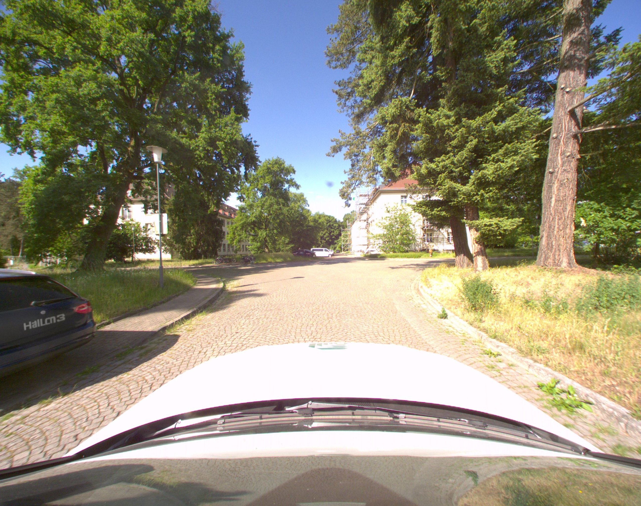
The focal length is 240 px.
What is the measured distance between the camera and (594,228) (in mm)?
8347

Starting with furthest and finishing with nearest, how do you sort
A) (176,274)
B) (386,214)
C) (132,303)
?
(386,214), (176,274), (132,303)

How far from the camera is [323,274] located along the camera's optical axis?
1418 cm

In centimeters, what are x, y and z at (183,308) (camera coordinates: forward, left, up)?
(652, 384, -154)

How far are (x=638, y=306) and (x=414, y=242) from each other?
134ft

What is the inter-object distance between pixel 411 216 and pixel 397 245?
5627 millimetres

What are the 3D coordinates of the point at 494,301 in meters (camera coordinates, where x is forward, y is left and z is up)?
(5.11, -3.61, -1.05)

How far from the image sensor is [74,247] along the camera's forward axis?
17.2 metres

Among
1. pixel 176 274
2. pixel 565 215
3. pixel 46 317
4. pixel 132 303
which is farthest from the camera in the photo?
pixel 176 274

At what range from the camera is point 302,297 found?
771cm

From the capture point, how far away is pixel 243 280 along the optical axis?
43.5 feet

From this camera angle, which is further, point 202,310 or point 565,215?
point 565,215

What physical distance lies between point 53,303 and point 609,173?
16111 mm

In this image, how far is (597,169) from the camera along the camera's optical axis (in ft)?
34.3

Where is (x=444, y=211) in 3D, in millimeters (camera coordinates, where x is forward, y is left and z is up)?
(10064, -5000, 1644)

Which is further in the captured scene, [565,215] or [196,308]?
[565,215]

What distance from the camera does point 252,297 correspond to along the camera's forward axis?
318 inches

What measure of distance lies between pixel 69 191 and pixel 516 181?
85.6 ft

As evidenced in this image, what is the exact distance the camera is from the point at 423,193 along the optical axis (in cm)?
1723

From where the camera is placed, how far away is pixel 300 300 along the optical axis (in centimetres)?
722

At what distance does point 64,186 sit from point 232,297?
15.8m

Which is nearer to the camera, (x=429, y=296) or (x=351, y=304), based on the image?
(x=351, y=304)

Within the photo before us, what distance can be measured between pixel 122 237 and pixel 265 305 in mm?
38098
